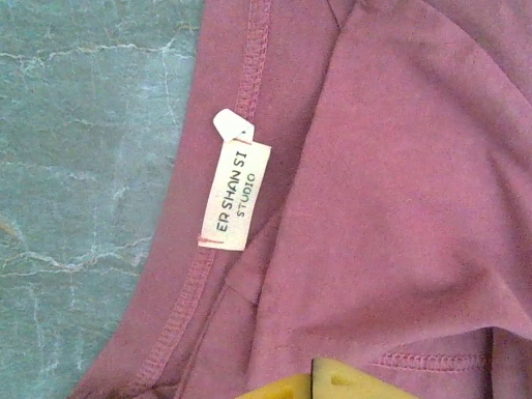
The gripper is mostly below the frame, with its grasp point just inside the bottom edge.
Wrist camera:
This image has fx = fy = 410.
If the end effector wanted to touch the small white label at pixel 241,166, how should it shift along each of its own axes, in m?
0.025 left, 0.030 up, 0.071 forward

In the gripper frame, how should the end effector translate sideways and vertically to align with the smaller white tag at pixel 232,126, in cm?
2.8 left, 4.3 up

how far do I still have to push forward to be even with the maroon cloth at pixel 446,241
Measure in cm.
6.8

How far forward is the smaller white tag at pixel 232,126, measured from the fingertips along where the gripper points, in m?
0.075

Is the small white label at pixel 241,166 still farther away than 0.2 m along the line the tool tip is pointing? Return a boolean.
False

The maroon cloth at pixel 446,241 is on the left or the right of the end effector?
right

